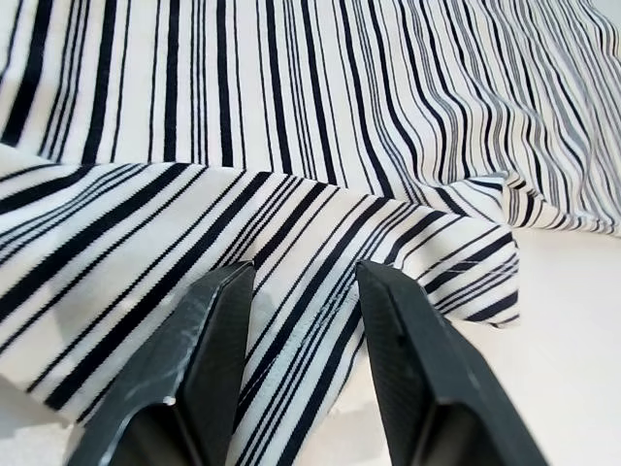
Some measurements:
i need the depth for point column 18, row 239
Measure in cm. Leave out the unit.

7.3

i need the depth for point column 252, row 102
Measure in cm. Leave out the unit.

11.9

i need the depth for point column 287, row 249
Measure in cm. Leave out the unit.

10.7

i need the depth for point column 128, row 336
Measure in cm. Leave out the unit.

8.0

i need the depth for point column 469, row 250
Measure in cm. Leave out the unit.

11.9

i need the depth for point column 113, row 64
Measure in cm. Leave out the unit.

10.0

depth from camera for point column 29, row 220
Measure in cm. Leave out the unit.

7.5

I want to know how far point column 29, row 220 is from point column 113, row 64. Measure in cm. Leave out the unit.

6.2

